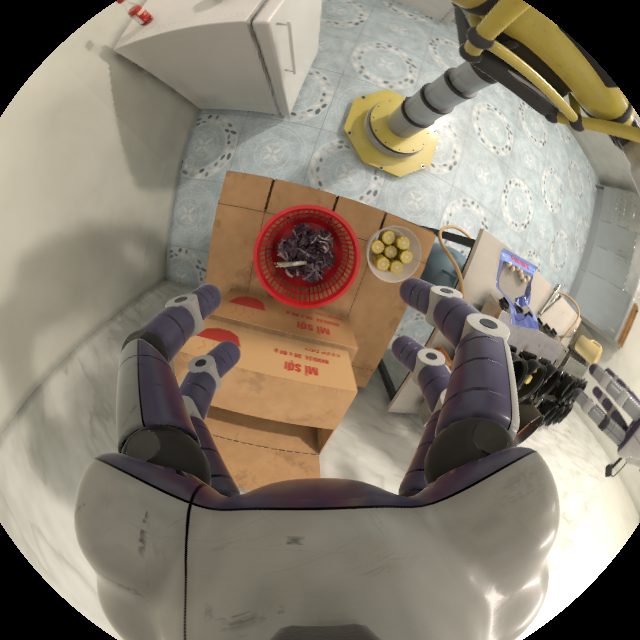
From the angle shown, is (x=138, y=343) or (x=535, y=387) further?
(x=535, y=387)

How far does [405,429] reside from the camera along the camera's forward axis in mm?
835

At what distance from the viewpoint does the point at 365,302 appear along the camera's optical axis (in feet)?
2.576

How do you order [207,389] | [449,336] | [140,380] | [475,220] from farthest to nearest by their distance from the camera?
[475,220] > [207,389] > [449,336] > [140,380]

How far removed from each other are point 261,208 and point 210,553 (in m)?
0.728

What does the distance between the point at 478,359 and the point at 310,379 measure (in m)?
0.430

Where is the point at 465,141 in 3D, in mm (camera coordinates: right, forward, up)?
(979, 976, 1201)

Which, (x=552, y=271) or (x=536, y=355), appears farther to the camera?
(x=552, y=271)

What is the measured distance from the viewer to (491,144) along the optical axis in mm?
956

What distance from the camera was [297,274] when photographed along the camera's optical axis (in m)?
0.702

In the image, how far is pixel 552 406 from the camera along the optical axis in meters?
0.799

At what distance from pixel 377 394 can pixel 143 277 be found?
1444 mm

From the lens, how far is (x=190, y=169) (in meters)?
1.029

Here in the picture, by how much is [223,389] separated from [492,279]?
88.7 cm

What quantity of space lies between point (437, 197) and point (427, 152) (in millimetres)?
303

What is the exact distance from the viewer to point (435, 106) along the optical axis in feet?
1.658

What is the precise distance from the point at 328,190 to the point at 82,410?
152.7cm

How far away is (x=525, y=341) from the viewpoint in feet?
2.039

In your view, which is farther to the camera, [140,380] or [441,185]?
[441,185]

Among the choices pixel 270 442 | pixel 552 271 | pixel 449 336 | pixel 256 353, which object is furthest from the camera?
pixel 552 271

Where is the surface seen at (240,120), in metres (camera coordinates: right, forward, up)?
(-0.466, 0.918, 1.169)

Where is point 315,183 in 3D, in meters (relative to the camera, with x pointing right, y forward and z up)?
(-0.026, 1.145, 0.780)

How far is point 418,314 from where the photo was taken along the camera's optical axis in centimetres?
157.1
